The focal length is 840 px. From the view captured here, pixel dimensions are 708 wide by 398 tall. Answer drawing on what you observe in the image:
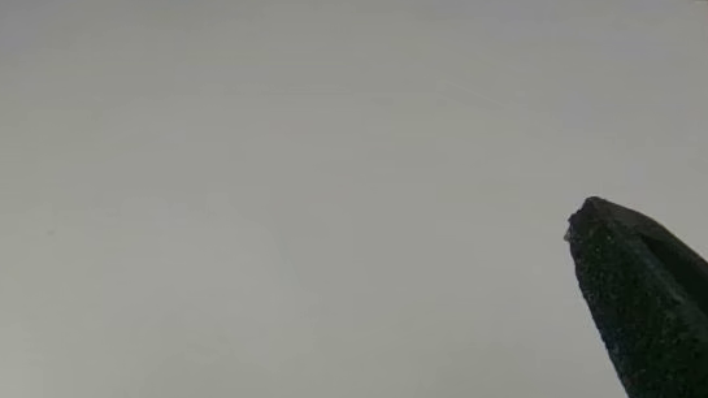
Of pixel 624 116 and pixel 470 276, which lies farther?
pixel 624 116

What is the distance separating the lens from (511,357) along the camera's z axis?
283 millimetres

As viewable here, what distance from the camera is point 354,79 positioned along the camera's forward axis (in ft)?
1.342

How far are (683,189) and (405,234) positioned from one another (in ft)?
0.372

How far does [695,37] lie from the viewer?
0.457 meters

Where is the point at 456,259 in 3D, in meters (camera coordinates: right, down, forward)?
(0.035, 0.022, 0.317)

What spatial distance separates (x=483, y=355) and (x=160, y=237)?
124 mm

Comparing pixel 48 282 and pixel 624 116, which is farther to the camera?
pixel 624 116

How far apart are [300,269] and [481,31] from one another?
199mm

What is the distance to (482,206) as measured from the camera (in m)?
0.342

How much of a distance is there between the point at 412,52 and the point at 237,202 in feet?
0.467

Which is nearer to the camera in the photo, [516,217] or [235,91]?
[516,217]

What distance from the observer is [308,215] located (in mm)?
330

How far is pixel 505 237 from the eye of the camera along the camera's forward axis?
328mm

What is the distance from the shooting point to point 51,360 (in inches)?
10.27

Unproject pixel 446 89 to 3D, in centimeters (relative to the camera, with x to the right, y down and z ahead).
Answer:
(4.0, -5.0, 40.7)

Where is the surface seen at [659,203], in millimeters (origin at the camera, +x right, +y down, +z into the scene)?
(114, 3, 352)

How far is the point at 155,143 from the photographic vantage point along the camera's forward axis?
0.360 meters

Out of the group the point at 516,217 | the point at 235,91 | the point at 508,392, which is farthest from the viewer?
the point at 235,91

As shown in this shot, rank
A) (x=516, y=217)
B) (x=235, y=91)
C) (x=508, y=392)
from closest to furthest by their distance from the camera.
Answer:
1. (x=508, y=392)
2. (x=516, y=217)
3. (x=235, y=91)

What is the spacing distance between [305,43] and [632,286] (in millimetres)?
338

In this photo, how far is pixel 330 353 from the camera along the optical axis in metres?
0.276

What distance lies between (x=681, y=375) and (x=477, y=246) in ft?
0.726
